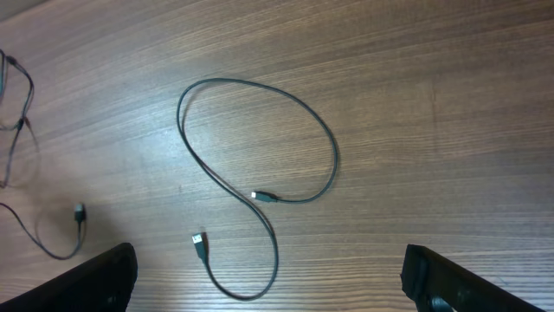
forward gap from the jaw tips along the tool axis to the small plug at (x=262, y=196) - 27.8 centimetres.
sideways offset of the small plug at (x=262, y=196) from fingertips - Left: 1.9 centimetres.
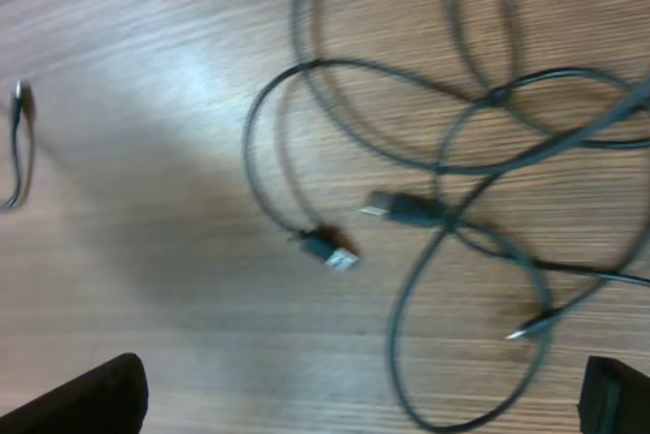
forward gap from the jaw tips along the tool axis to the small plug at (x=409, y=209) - 15.4 centimetres.
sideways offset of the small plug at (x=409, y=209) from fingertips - Right: 1.9 centimetres.
